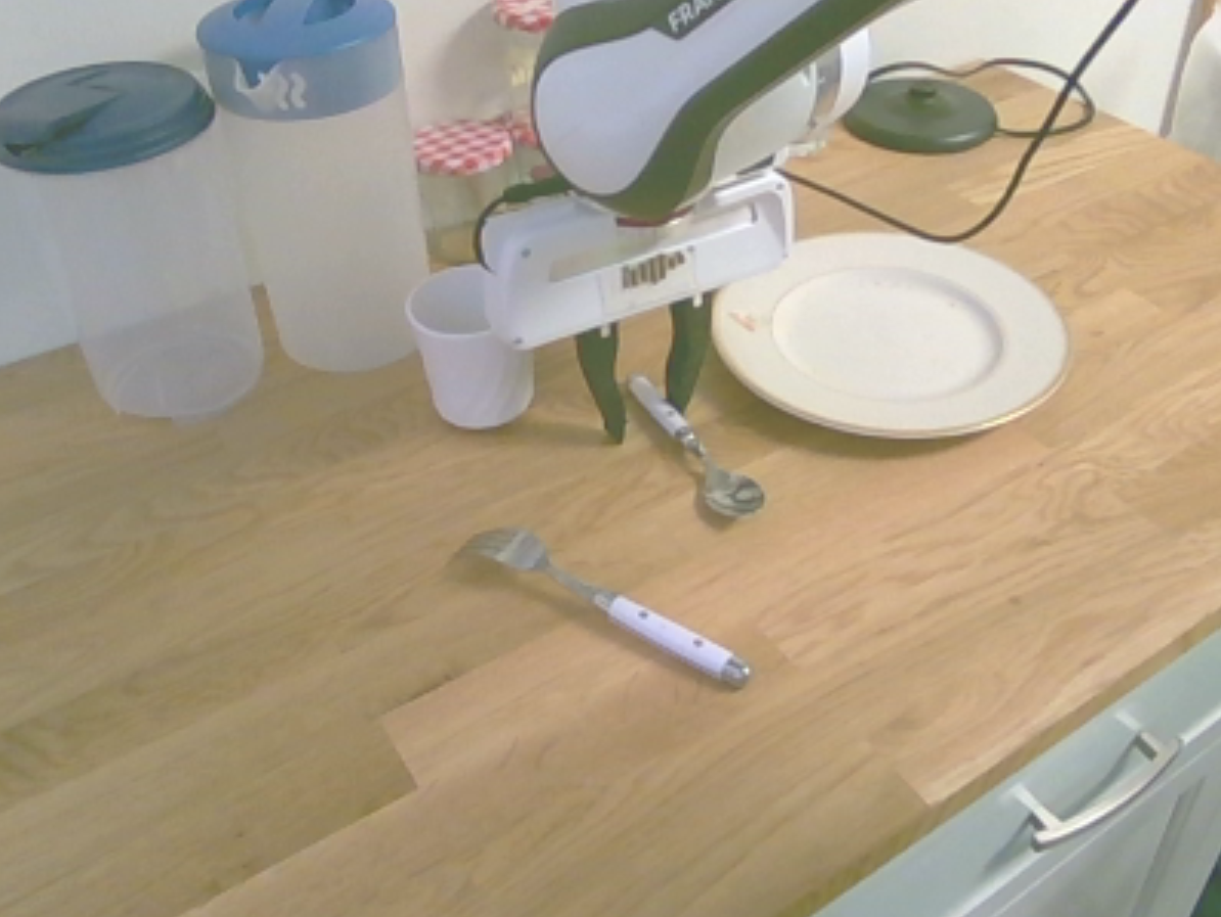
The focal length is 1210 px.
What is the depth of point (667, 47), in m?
0.487
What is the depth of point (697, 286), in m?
0.745
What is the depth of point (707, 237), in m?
0.730
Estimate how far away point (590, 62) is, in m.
0.510
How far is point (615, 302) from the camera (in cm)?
71.8
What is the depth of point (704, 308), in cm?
76.6
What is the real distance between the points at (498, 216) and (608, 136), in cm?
16.8
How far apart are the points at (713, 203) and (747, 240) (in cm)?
4.8
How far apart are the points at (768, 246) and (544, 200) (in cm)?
15.6
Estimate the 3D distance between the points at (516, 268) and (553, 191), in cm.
4.8
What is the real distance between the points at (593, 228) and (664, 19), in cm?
21.4
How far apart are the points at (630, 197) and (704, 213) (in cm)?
19.5
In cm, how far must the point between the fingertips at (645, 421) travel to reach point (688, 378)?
4.3
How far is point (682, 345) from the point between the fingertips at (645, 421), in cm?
6.5
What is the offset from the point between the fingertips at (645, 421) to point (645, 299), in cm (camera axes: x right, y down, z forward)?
0.1, -7.7, -7.6
